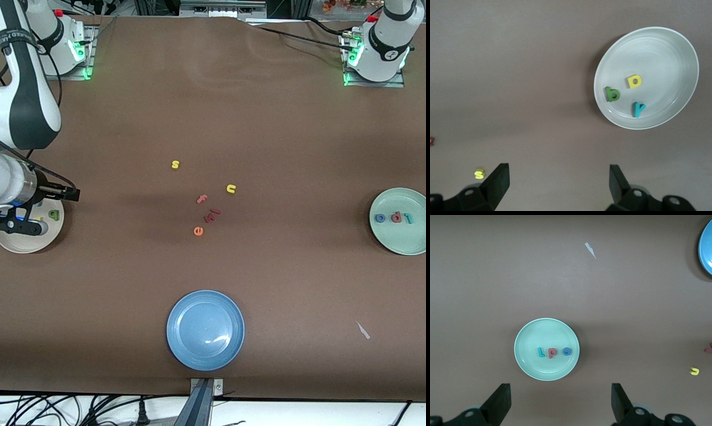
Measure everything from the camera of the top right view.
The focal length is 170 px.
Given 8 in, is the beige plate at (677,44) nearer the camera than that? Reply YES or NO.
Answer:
NO
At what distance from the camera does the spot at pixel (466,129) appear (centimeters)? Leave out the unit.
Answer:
37.5
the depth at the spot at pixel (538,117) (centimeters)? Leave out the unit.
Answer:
36.9
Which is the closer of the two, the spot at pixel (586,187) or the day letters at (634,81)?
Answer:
day letters at (634,81)
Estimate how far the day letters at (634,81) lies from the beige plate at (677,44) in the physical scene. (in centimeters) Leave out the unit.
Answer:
9.6
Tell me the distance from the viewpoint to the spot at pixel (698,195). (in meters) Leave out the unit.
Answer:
0.472
